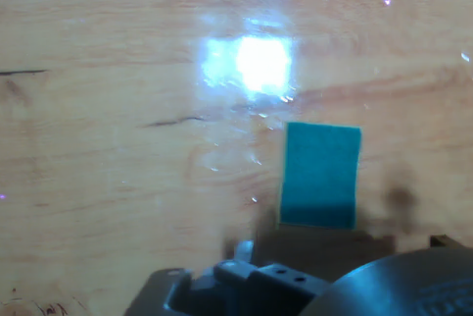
The breadth of the sponge at pixel (317,204) is about three inches.
